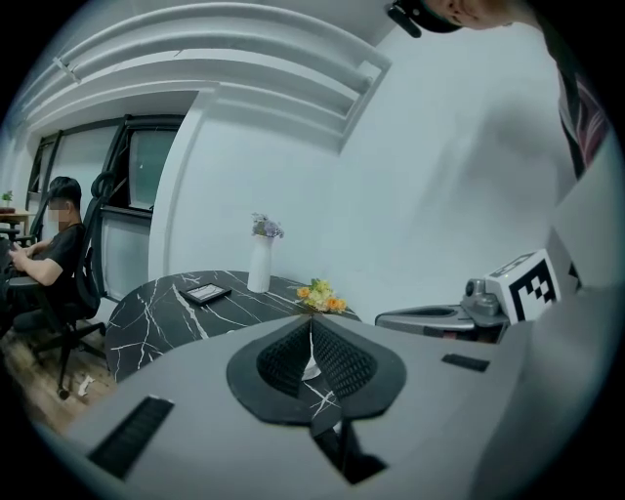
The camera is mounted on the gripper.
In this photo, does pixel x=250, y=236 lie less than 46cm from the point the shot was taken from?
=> nope
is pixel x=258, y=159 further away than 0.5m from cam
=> yep
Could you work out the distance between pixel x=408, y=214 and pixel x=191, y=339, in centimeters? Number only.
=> 67.2
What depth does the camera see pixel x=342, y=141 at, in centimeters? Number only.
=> 94.0
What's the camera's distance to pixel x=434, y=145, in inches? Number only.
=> 12.7
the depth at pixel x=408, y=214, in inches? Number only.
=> 16.3
